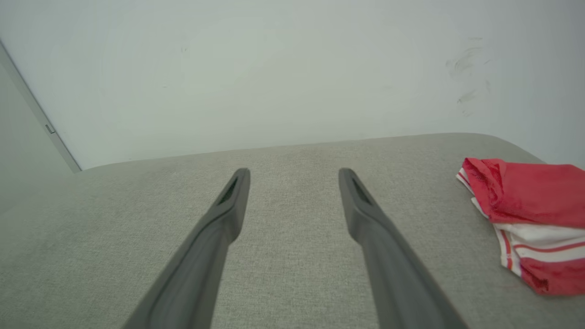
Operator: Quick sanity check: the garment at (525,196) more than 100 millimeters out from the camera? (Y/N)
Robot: Y
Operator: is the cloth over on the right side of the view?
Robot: Yes, at the right edge.
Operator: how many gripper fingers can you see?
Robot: Two fingers.
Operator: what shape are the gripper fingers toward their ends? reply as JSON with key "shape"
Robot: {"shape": "tapered"}
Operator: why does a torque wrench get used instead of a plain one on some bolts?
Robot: It lets you tighten the bolt to a set torque, so it's neither too loose nor overtightened.
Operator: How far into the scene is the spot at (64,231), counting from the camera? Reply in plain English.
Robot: The depth is 338 millimeters.
